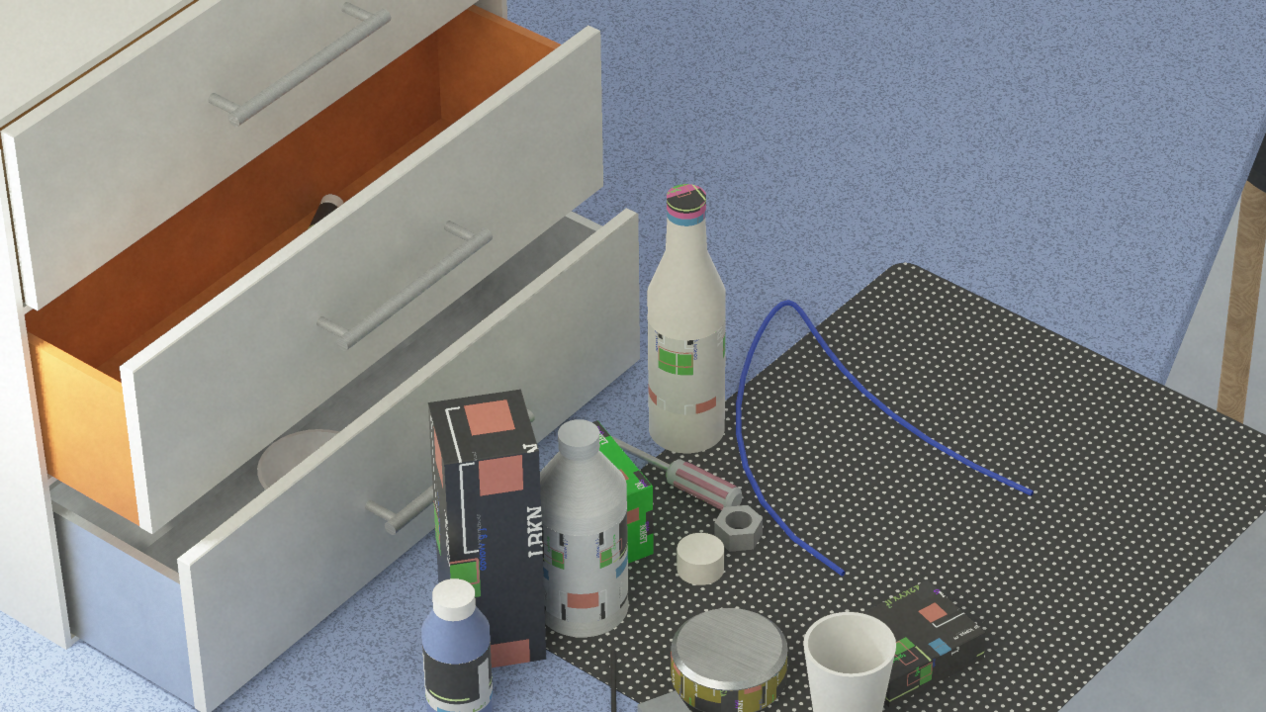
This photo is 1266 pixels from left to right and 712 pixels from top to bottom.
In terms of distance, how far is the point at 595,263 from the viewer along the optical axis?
2.965 metres

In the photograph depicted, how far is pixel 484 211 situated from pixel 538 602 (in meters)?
0.303

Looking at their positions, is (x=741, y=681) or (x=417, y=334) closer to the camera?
(x=741, y=681)

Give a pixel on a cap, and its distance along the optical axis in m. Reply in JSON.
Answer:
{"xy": [700, 559], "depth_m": 2.879}

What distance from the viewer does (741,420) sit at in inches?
119.19

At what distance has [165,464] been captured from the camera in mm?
2672

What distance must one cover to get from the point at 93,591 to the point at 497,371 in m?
0.352

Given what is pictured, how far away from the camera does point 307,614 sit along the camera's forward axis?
2833 mm

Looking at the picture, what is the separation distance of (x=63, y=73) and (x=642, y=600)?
0.616m

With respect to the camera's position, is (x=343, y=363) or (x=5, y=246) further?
(x=343, y=363)

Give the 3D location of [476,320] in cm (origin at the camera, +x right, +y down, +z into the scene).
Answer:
(-12.8, -2.9, 311.9)

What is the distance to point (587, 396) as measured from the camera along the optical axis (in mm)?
3038

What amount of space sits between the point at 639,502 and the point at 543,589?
12.9 cm

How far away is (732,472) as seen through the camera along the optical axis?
117.54 inches

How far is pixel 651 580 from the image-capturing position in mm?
2892

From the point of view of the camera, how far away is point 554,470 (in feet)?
9.104

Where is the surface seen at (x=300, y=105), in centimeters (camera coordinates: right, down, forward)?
(-24.2, -18.2, 278.4)

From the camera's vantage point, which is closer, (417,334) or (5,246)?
(5,246)

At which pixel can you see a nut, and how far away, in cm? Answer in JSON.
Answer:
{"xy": [739, 520], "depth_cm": 293.2}
